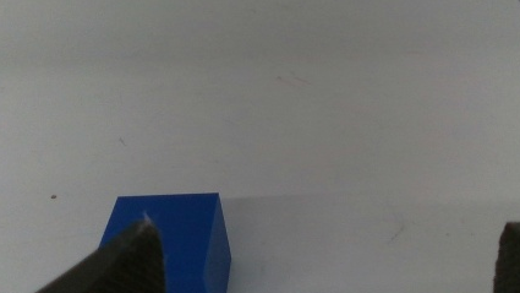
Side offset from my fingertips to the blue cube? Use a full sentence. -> The lateral offset of the blue cube from the gripper fingertips is 6.4 cm to the left.
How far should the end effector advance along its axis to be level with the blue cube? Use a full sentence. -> Looking down the gripper's axis, the fingertips are behind the blue cube by 13.5 cm.
